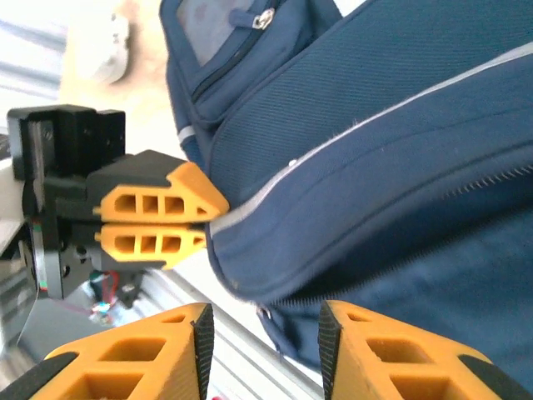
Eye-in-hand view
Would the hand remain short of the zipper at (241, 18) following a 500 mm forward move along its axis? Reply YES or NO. NO
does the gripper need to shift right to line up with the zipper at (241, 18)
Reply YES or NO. NO
